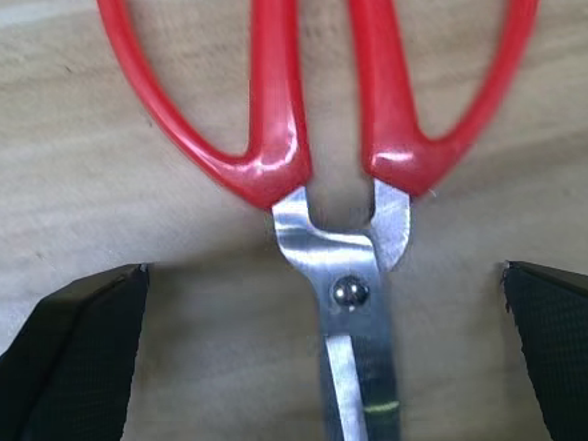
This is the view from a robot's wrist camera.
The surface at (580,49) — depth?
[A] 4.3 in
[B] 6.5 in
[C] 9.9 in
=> [A]
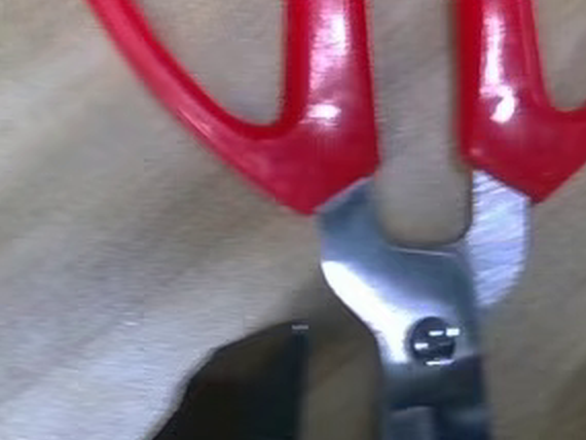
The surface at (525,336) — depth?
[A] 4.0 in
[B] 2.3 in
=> [A]
